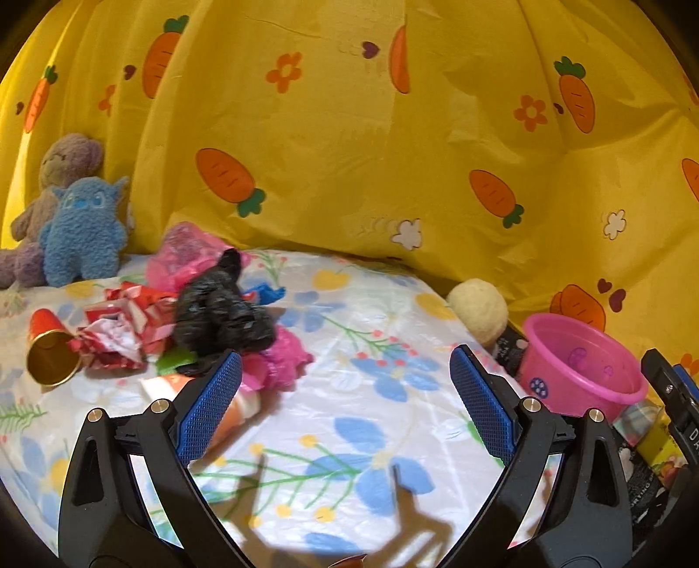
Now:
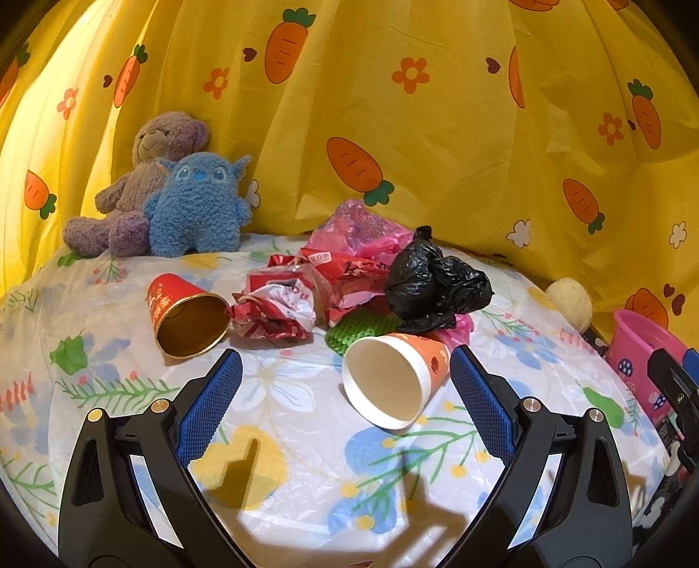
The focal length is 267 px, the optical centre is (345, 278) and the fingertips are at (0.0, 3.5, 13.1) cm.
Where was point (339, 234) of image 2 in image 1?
[161, 262]
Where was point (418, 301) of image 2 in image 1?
[195, 340]
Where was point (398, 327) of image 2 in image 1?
[179, 367]
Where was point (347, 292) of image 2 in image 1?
[159, 324]
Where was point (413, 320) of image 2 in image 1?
[199, 358]
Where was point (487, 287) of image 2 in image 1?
[261, 324]
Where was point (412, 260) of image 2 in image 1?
[183, 296]
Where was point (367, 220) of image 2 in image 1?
[188, 244]
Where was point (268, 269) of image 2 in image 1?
[100, 303]
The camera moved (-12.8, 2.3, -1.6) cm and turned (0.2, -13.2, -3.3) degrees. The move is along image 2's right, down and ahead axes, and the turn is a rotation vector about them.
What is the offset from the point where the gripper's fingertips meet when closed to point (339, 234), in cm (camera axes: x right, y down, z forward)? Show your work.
Match in image 1: (161, 262)
Lens distortion: too large to triangulate
Estimated depth ~ 29.1 cm
Right of the camera = (x - centre x) * depth / focal length = (339 - 345) * 29.1 / 267 = -0.7 cm
Down from the camera = (y - centre y) * depth / focal length = (234 - 278) * 29.1 / 267 = -4.8 cm
From the fingertips = (right, down, depth) - fingertips = (-0.7, -4.8, 29.1) - (0.0, 3.5, 13.1) = (-0.7, -8.3, 16.0) cm
If I closed now, would that point be between the fingertips? no
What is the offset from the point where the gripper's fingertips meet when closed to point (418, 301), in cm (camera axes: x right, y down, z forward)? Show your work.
Match in image 1: (195, 340)
Lens distortion: too large to triangulate
Estimated depth ~ 20.5 cm
Right of the camera = (x - centre x) * depth / focal length = (418 - 345) * 20.5 / 267 = 5.6 cm
Down from the camera = (y - centre y) * depth / focal length = (301 - 278) * 20.5 / 267 = 1.8 cm
From the fingertips = (right, down, depth) - fingertips = (5.6, 1.8, 20.5) - (0.0, 3.5, 13.1) = (5.6, -1.7, 7.4) cm
If I closed now, would that point be between the fingertips? no
